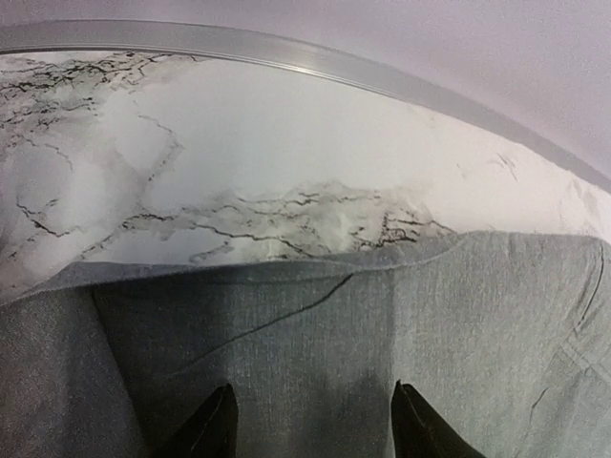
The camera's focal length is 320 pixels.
Is the camera closer to point (108, 400) than to point (529, 401)? (yes/no)
yes
Can you tell if point (193, 26) is more than 8 in away from the camera? (yes/no)
no
Let me check the distance from point (155, 172) to point (108, 400). Report lengths in inches. Leave out the unit.
3.2
